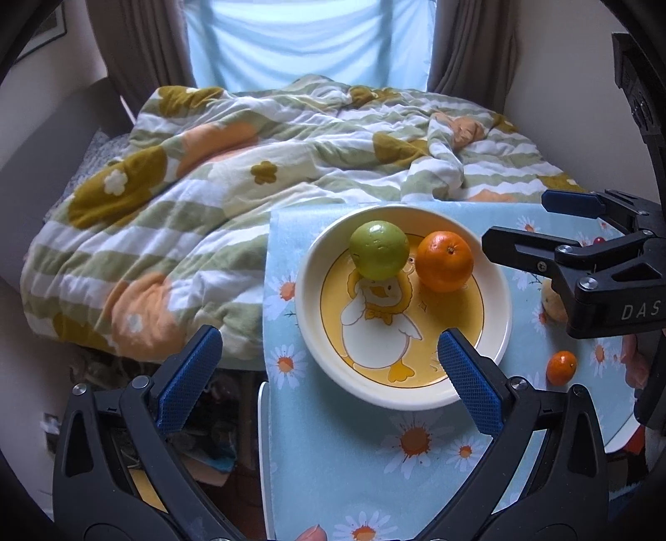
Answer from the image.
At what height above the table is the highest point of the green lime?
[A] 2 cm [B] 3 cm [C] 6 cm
[C]
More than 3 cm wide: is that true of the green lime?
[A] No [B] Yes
[B]
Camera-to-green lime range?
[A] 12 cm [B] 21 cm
[B]
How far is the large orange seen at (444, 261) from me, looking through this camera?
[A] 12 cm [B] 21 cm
[B]
